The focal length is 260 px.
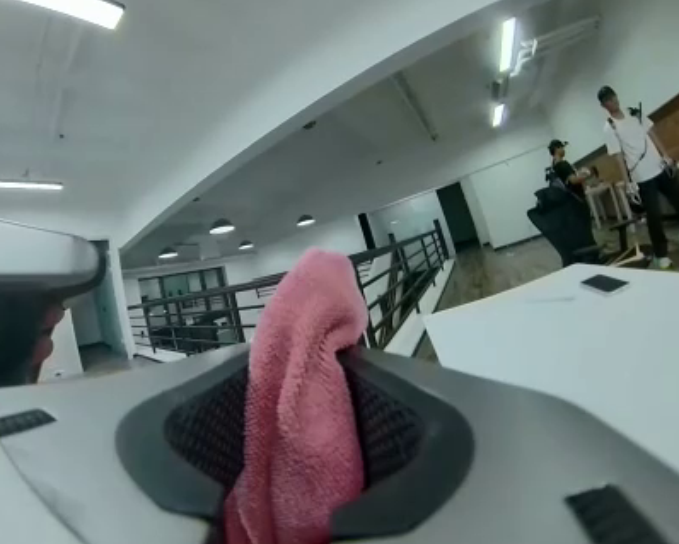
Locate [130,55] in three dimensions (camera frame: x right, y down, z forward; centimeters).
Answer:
(-222.3, -222.4, 155.5)

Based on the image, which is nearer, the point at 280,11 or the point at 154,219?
the point at 280,11

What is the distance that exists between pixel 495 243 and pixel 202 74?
6.34 metres

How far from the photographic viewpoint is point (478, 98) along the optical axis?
419.7 centimetres

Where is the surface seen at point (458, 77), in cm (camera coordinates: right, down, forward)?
(216.5, -316.1, 344.8)

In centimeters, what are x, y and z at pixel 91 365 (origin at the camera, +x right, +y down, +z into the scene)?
(-417.1, 192.2, 331.1)

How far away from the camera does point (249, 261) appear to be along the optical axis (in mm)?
7260

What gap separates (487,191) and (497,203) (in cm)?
35.1

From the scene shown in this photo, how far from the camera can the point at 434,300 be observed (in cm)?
340.8

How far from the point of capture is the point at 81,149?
2558 millimetres

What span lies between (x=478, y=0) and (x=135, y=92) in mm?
3717

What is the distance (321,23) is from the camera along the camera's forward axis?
1.38 meters

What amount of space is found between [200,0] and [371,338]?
10.822 ft

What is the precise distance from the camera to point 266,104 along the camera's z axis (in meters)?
1.75

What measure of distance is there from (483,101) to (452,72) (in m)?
1.57

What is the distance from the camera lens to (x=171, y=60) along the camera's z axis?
1.86m

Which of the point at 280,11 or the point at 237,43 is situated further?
the point at 237,43

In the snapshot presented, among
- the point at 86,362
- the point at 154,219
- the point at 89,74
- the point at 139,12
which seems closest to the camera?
the point at 139,12

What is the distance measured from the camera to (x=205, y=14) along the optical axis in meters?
1.47

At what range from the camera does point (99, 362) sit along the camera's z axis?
350.0 centimetres

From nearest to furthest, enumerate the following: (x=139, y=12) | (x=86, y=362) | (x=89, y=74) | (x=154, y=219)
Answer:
(x=139, y=12), (x=89, y=74), (x=154, y=219), (x=86, y=362)

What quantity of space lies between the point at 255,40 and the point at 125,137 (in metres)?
2.84

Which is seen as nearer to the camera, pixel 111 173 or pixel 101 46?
pixel 101 46
